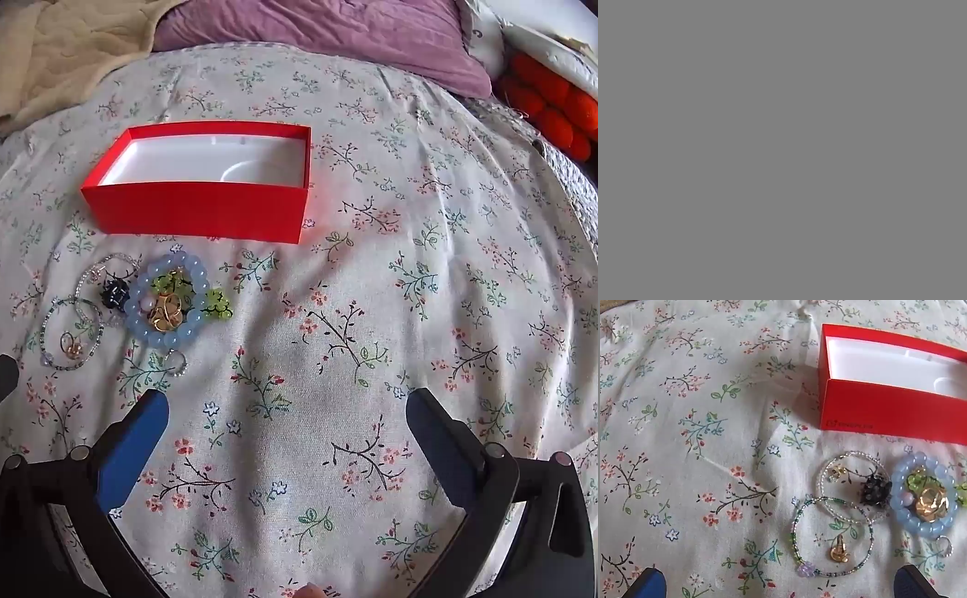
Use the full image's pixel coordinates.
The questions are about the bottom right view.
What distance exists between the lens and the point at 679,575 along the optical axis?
0.518ft

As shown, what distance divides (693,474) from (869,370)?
7.02 inches

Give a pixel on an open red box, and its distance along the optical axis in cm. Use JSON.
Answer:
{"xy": [900, 413], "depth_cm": 20.9}

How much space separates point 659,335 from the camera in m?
0.353

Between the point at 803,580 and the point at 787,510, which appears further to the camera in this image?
the point at 787,510

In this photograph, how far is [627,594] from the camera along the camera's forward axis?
0.244 feet

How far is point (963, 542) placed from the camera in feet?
0.566

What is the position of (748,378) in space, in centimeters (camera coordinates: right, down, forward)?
(-3.6, -7.3, 26.7)

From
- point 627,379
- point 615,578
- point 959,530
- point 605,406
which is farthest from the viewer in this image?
point 627,379

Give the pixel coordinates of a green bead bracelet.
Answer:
(869, 529)

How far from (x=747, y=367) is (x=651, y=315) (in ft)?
0.863

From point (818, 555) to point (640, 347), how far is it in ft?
1.283

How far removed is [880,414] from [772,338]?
17.2cm

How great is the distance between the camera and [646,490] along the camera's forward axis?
19.7 cm

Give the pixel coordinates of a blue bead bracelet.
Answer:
(922, 528)

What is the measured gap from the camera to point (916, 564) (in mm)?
163

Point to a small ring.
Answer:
(945, 544)

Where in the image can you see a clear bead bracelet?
[822, 475]

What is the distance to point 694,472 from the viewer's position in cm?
20.6

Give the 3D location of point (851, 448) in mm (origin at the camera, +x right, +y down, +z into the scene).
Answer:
(57, -2, 222)

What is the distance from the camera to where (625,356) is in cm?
35.1

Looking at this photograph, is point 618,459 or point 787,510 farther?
point 618,459
